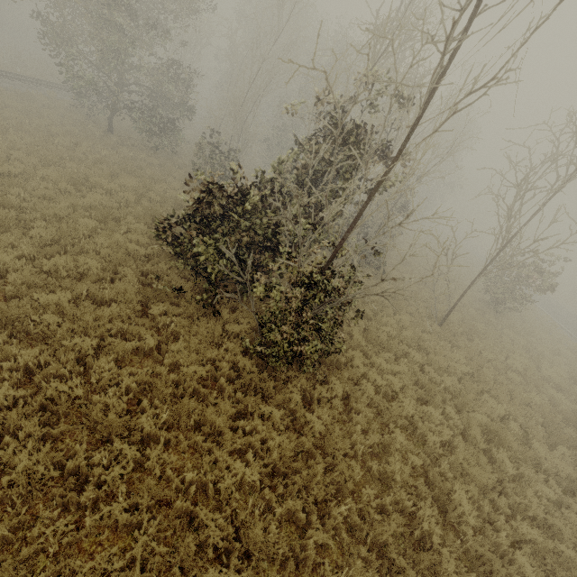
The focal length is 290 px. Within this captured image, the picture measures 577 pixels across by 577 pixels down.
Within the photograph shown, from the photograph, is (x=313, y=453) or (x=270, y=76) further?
(x=270, y=76)

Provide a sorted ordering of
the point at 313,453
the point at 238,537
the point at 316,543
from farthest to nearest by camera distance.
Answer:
1. the point at 313,453
2. the point at 316,543
3. the point at 238,537

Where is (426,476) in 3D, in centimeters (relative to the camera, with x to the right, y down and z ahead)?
(313, 425, 652)

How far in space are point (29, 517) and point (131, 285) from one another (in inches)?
190

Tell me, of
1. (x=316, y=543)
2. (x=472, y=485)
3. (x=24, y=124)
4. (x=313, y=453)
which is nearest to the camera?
(x=316, y=543)

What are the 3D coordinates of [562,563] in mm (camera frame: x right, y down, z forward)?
(5435, 5453, 5730)

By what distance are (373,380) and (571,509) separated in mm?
5278

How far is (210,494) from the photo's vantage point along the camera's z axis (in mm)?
4535

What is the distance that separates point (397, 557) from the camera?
4.49 meters

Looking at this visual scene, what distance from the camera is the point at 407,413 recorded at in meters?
7.32

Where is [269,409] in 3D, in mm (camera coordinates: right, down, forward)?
(-388, 2428, 5777)

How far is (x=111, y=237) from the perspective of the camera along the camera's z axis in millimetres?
9094

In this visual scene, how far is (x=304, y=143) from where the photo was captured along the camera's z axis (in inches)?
336

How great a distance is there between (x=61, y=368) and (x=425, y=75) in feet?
48.4

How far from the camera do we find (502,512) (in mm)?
6434

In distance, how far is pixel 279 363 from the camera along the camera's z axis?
6152 millimetres

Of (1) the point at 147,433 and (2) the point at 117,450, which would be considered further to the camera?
(1) the point at 147,433

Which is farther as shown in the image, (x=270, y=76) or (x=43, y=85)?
(x=43, y=85)

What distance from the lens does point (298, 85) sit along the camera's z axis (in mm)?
25906

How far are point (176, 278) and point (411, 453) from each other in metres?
7.49

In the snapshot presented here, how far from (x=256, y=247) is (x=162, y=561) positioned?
695 cm

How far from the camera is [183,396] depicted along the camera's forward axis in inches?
231

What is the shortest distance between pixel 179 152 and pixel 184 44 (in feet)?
22.5
